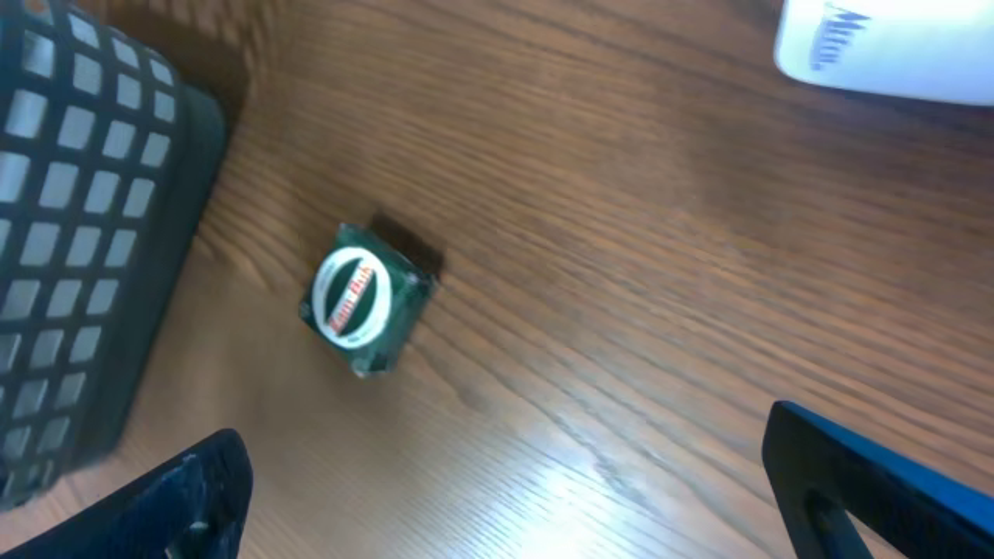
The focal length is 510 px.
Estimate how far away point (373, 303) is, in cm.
27.1
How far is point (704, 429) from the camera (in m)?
0.22
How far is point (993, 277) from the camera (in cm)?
18.5
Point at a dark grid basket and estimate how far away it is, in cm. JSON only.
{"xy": [112, 134], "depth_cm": 28.9}
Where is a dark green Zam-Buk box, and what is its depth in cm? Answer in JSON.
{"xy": [364, 302], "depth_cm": 27.4}
